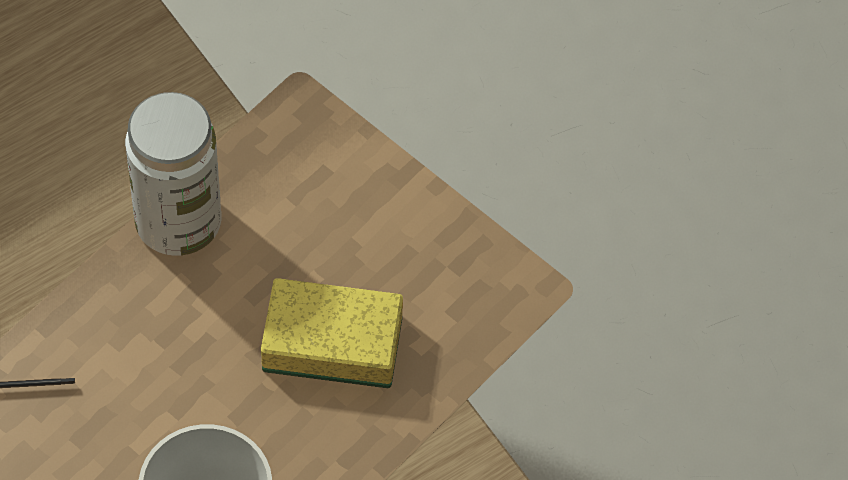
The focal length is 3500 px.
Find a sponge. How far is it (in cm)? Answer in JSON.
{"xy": [332, 333], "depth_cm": 246.5}
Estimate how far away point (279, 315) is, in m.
2.472
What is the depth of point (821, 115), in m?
3.513
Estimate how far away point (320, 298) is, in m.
2.479
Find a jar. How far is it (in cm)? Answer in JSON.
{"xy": [173, 174], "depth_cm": 242.9}
